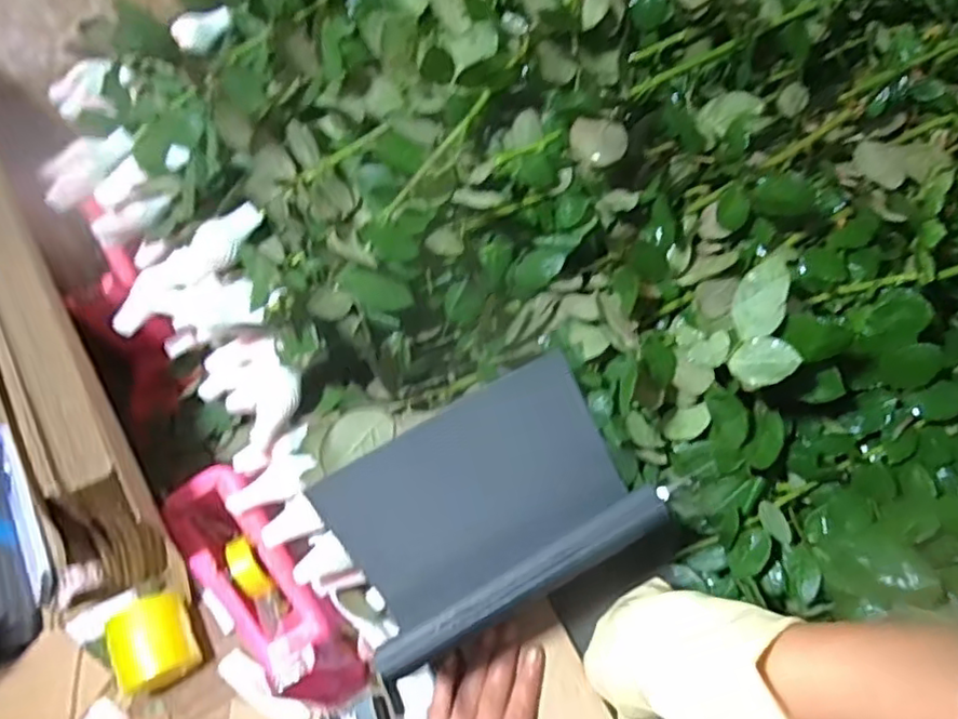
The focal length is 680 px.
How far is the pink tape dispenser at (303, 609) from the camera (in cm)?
54.7
